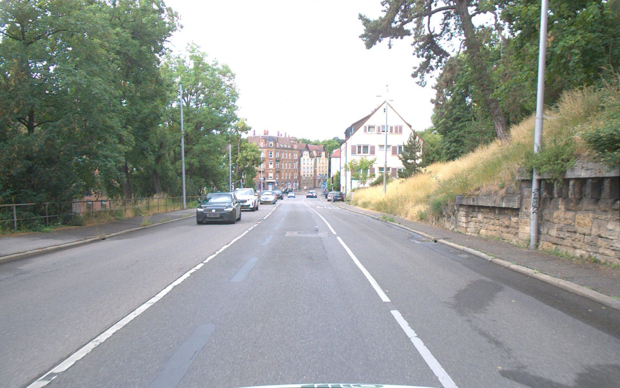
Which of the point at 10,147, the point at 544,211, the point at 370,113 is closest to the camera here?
the point at 544,211

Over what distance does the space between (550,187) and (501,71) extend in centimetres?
1175

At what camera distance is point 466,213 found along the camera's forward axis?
60.4 ft

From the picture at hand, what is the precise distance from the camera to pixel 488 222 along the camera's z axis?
16727 millimetres

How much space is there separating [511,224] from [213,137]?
1515 inches

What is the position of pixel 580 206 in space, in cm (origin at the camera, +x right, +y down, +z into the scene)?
(582, 33, 1142)

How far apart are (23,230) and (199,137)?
36.5m

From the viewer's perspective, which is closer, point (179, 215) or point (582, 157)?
point (582, 157)

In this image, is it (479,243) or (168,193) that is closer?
(479,243)

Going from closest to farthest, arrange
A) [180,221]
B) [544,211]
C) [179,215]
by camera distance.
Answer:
1. [544,211]
2. [180,221]
3. [179,215]

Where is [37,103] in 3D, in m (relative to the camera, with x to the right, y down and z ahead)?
(-10.07, -3.03, 18.95)

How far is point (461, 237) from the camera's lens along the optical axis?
669 inches

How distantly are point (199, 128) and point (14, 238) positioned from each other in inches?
1595

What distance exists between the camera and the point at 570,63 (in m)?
12.7

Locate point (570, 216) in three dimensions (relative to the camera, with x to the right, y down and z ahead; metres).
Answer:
(5.76, 0.56, 11.75)

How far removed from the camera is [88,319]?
6.25 m

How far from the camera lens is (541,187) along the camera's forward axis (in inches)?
510

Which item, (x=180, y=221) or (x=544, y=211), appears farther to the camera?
(x=180, y=221)

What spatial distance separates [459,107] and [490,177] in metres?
50.1

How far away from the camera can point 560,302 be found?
7.74m

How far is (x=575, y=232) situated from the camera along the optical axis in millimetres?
11562

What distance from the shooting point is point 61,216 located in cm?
1926

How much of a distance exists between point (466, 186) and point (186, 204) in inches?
1001
